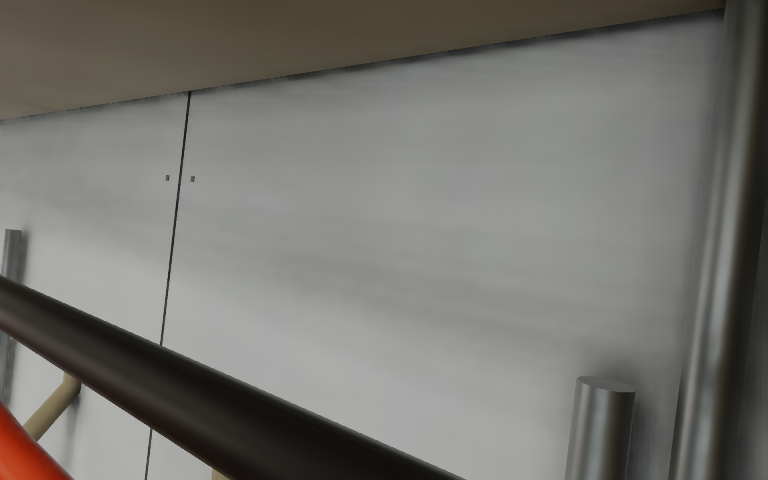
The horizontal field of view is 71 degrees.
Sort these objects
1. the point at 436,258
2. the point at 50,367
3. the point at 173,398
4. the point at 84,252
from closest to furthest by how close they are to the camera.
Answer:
the point at 173,398 → the point at 436,258 → the point at 84,252 → the point at 50,367

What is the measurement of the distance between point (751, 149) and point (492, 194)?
166 millimetres

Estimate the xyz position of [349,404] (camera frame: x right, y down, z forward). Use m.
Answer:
(-0.030, 0.142, 0.469)

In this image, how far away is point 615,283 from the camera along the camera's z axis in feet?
1.101

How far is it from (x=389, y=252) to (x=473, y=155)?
0.107 metres

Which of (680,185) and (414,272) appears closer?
(680,185)

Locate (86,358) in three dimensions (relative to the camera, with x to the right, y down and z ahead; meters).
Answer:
(-0.124, 0.049, 0.225)

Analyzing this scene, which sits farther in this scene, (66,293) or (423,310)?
(66,293)

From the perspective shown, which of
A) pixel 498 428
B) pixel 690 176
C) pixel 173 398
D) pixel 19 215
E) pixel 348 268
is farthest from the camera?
pixel 19 215

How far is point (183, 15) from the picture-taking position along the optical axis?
392mm

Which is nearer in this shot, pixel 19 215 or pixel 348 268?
pixel 348 268

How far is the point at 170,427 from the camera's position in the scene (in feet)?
0.593

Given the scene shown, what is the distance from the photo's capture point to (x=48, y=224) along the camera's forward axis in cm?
94.5

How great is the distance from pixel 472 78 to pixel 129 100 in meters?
0.572

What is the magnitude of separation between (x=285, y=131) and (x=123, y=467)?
1.659 ft

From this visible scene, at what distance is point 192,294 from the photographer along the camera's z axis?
638 mm

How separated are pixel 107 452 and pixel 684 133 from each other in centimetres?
78.9

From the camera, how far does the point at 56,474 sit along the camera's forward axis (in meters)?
0.198

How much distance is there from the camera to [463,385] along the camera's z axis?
0.399 m

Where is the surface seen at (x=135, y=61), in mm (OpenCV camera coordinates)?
(-244, -175, 531)

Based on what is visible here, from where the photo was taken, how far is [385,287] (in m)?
0.452

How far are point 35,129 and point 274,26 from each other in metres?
0.854

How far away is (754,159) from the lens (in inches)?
10.22
